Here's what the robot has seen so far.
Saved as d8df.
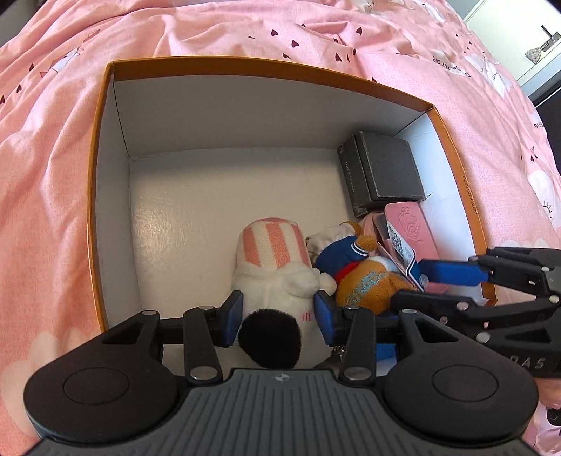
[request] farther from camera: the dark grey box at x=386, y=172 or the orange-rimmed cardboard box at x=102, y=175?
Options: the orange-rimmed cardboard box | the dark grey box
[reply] the dark grey box
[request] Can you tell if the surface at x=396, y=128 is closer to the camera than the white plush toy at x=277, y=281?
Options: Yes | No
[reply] No
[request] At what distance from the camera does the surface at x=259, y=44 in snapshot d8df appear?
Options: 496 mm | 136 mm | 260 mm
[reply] 260 mm
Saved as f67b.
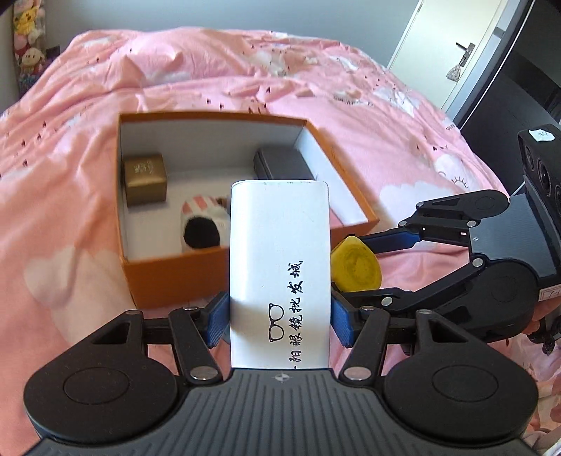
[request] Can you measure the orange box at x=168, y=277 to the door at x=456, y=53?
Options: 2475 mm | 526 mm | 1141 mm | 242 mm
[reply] 2475 mm
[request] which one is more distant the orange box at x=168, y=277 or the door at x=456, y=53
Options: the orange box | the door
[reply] the door
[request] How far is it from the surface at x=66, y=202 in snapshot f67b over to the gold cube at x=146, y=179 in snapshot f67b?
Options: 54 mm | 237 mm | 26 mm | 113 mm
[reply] 113 mm
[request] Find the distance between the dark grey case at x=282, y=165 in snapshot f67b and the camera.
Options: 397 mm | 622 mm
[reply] 397 mm
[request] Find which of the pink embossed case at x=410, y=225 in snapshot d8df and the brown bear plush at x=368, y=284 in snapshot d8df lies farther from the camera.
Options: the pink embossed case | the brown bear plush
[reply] the pink embossed case
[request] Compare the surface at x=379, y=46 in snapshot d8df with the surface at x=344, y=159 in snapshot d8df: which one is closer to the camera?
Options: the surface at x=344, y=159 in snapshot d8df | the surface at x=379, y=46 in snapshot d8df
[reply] the surface at x=344, y=159 in snapshot d8df
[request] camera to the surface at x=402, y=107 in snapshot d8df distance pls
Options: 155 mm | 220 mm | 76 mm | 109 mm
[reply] 220 mm
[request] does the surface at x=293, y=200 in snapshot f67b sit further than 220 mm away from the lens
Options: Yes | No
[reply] No
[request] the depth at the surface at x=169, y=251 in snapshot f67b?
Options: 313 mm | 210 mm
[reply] 313 mm
